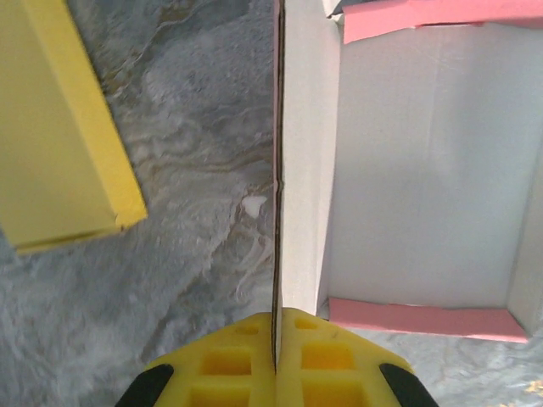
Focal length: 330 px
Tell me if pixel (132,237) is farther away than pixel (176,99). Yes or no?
yes
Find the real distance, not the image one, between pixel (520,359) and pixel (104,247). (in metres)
0.385 m
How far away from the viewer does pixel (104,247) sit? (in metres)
0.331 m
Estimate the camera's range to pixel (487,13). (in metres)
0.188 m
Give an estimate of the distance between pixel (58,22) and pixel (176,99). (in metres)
0.098 m
